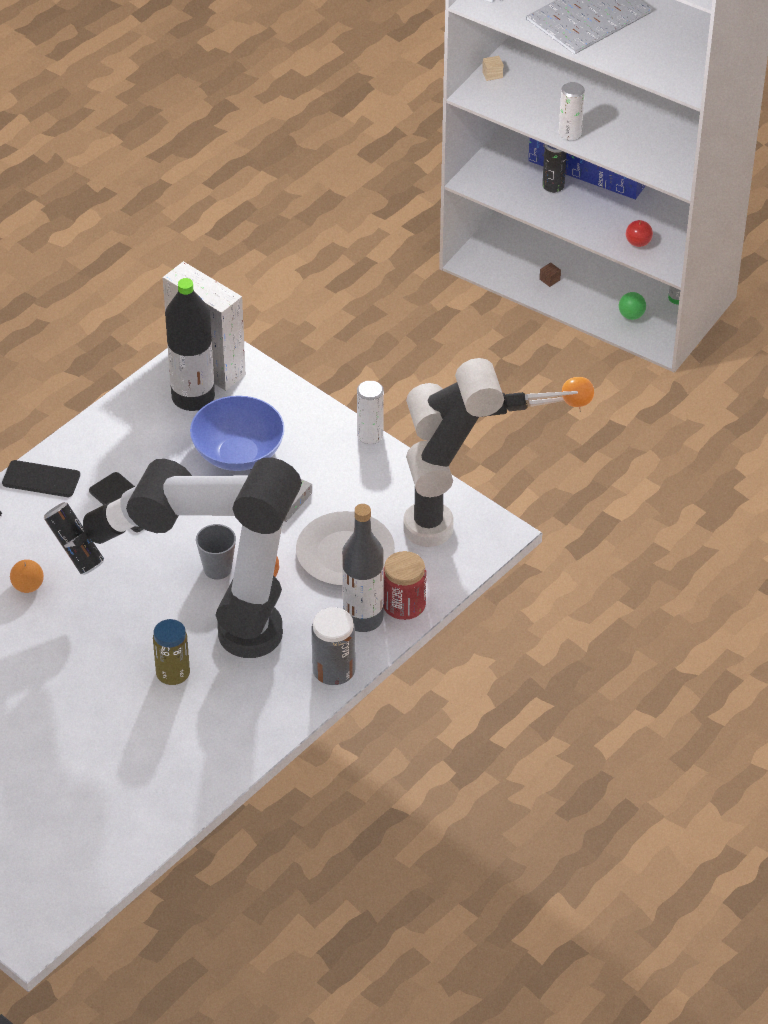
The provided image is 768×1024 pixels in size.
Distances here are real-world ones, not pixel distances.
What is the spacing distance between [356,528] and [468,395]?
0.32 metres

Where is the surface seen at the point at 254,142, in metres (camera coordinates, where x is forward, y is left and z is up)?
(7.235, 0.334, 0.952)

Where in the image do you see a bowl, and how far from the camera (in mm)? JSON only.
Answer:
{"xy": [237, 432], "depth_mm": 5615}

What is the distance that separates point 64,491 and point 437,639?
1.02 m

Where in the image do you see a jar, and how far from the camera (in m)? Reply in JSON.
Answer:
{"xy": [333, 646], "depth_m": 5.100}

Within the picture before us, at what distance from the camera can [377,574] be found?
5171 mm

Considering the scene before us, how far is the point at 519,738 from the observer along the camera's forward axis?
5942 mm

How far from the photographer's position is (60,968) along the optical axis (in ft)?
18.23

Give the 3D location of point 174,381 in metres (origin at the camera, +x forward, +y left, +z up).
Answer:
(5.622, 0.419, 0.261)

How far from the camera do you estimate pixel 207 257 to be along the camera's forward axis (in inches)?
273.32

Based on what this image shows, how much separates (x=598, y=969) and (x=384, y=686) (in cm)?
83.0

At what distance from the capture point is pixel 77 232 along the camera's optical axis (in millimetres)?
7003

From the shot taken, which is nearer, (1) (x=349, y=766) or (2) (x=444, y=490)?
(2) (x=444, y=490)

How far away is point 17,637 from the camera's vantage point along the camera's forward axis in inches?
207.32

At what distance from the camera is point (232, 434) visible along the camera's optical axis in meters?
5.61

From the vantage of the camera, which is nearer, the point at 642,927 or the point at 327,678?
the point at 327,678

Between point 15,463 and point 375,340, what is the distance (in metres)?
1.42

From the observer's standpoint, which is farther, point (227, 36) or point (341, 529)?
point (227, 36)

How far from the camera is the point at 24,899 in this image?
487.1cm
